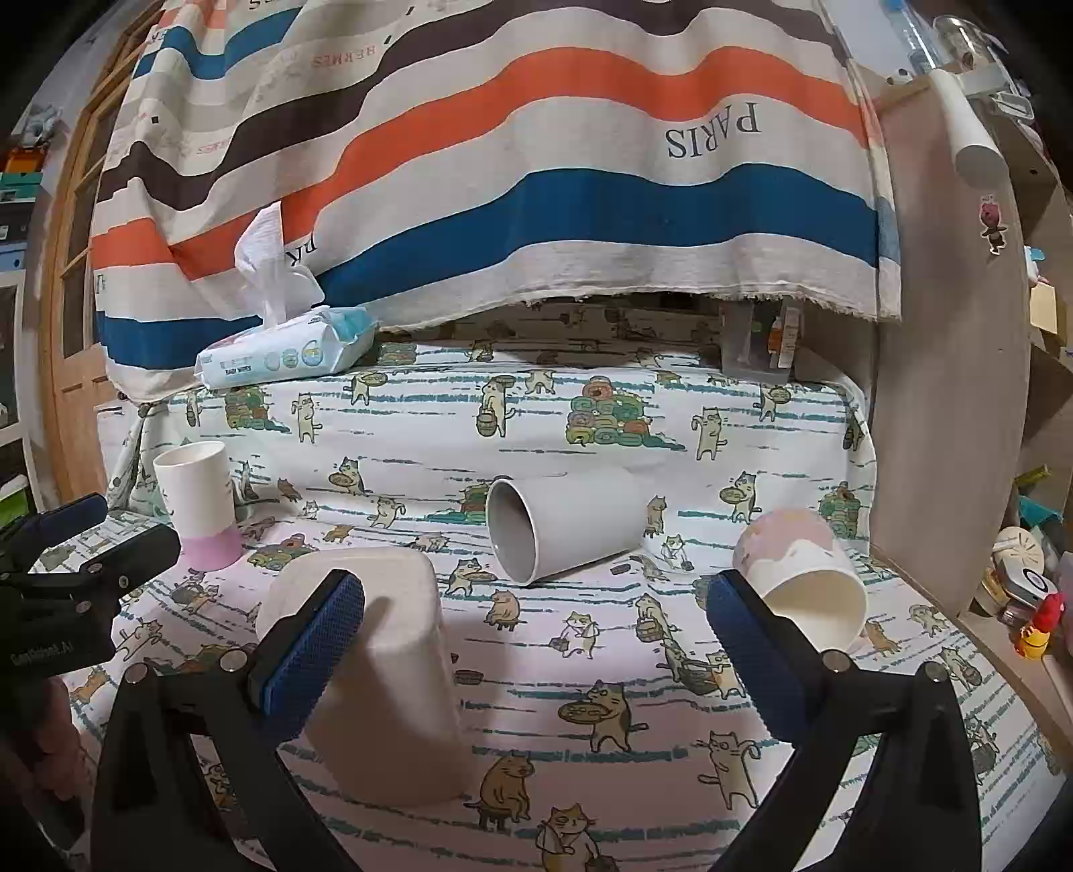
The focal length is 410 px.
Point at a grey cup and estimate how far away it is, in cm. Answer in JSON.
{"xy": [560, 527], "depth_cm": 28.1}
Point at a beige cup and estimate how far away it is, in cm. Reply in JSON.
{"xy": [381, 678], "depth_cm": 10.6}
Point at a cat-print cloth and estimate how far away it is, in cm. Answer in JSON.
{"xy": [604, 725], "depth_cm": 17.6}
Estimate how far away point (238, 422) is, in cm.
38.6
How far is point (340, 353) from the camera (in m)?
0.36
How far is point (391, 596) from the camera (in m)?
0.13
